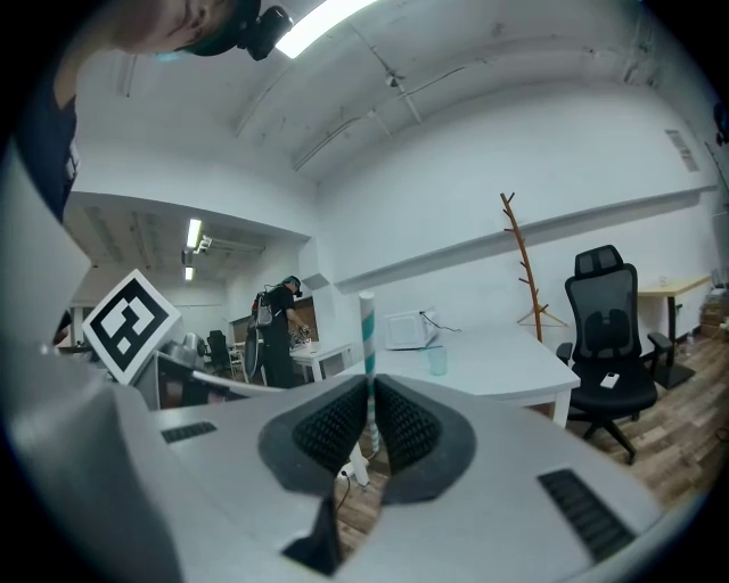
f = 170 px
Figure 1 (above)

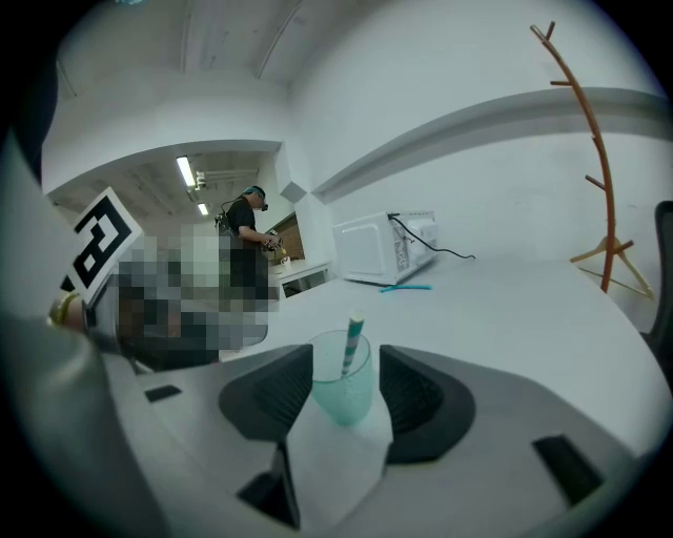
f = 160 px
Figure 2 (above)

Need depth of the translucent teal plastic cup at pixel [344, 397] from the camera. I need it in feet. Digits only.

0.4

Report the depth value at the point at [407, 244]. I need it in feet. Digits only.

1.7

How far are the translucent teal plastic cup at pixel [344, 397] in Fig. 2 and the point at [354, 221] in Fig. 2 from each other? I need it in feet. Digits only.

1.7

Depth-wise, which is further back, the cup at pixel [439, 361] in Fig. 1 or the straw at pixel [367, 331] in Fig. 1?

cup

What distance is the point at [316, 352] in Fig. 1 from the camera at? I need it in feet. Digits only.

5.0

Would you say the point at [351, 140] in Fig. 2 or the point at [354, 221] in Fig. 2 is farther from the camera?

point at [351, 140] in Fig. 2

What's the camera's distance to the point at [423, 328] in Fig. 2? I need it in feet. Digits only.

0.9

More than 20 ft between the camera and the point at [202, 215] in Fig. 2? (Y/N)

N

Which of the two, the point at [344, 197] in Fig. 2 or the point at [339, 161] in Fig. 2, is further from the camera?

point at [344, 197] in Fig. 2

